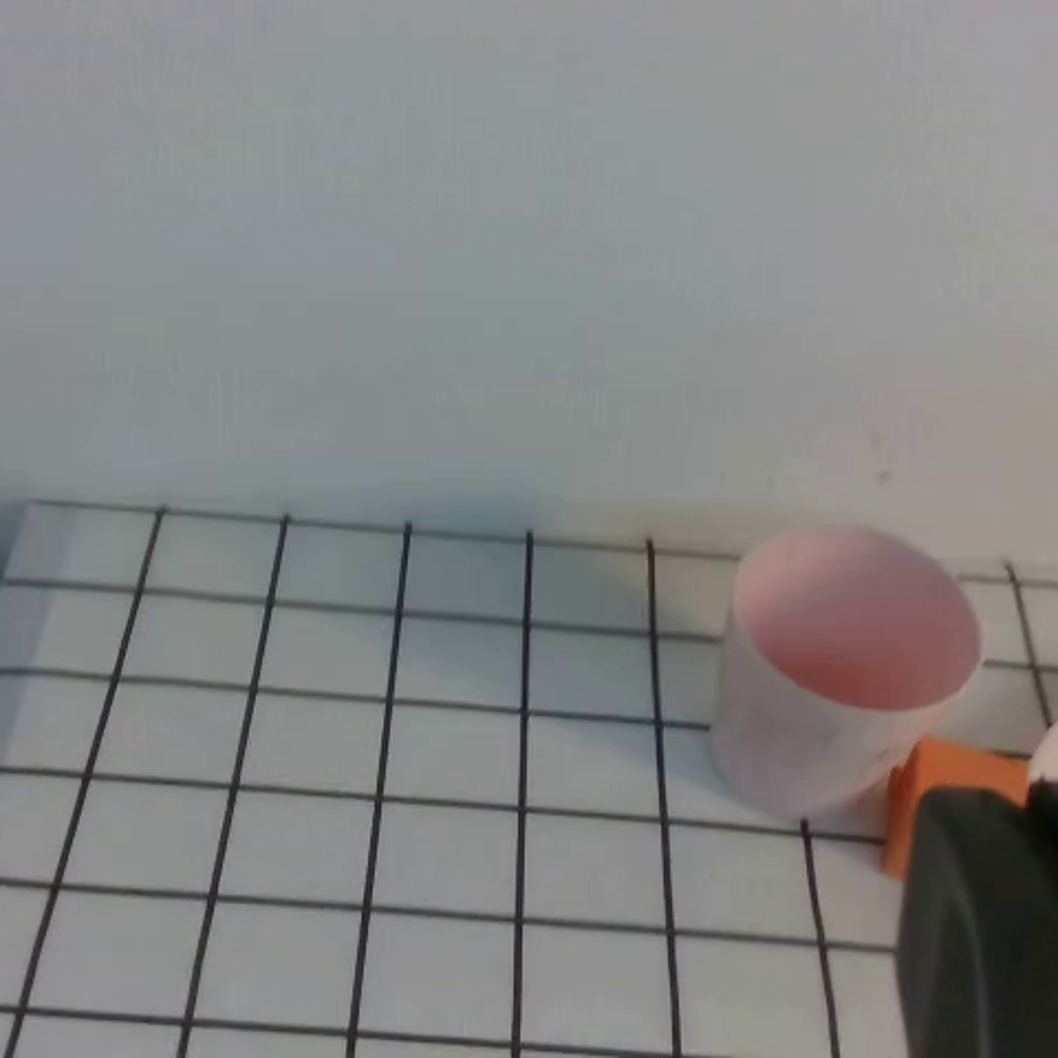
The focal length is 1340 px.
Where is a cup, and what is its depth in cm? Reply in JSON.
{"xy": [849, 644], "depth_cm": 48.1}
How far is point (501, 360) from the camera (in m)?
0.49
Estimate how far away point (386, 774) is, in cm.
47.9
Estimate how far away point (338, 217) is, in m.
0.44
